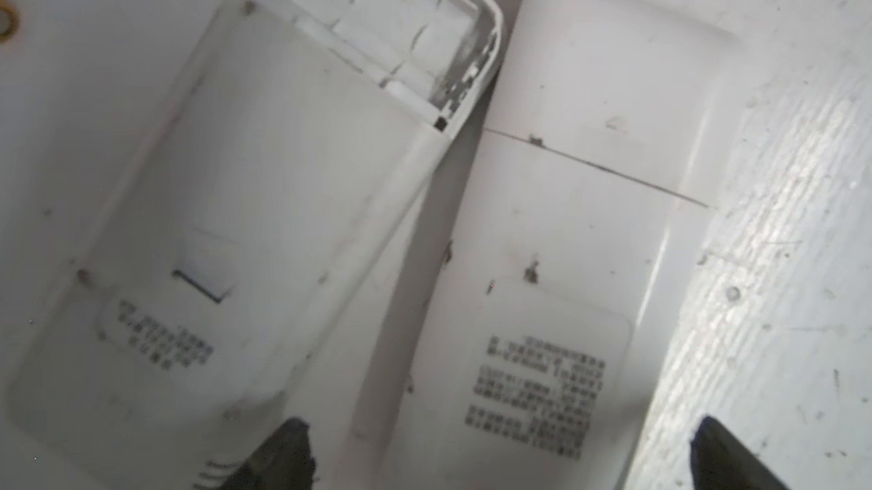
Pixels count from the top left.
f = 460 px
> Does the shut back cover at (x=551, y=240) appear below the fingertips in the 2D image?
no
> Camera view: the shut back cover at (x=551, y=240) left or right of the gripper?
right
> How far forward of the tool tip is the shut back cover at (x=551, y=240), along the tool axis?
1.9 centimetres
